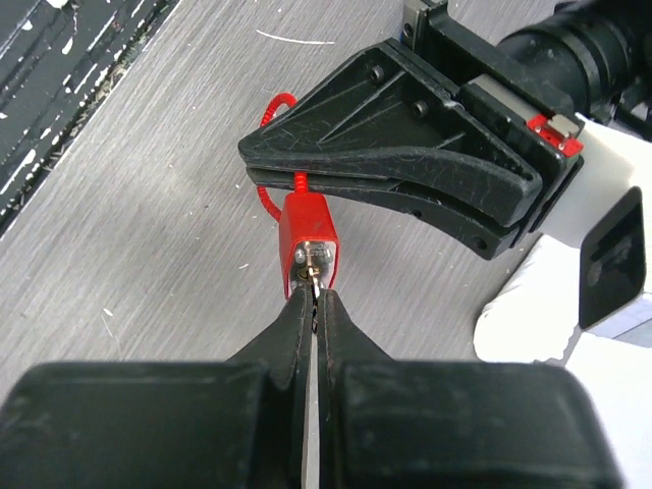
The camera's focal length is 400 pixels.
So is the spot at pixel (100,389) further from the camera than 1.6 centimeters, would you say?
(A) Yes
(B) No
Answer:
(A)
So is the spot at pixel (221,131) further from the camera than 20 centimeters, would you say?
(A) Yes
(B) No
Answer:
(A)
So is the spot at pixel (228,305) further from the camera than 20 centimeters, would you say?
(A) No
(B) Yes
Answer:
(B)
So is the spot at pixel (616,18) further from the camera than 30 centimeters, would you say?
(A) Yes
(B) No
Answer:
(B)
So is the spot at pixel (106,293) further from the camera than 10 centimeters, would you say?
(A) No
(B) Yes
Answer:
(B)
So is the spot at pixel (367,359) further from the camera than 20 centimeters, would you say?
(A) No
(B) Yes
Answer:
(A)
